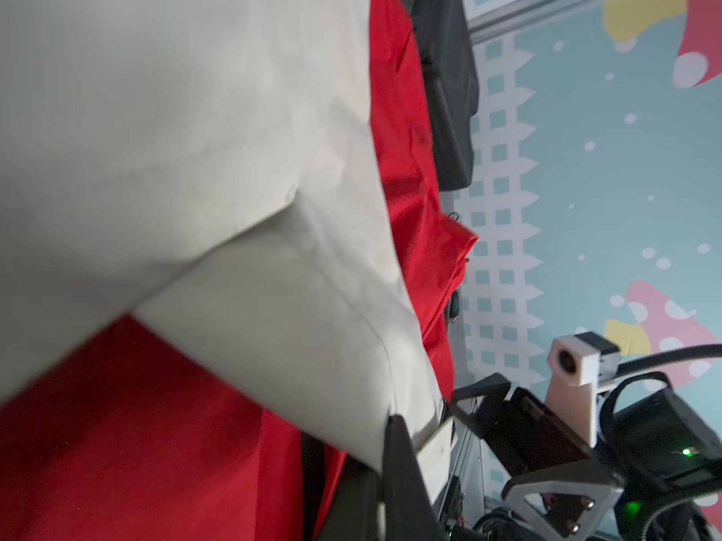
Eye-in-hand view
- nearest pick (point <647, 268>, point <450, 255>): point <450, 255>
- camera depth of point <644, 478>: 26.2 centimetres
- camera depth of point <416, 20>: 39.0 centimetres
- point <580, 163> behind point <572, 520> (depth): 29.7 centimetres
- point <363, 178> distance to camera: 17.3 centimetres
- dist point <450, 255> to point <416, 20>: 33.6 centimetres
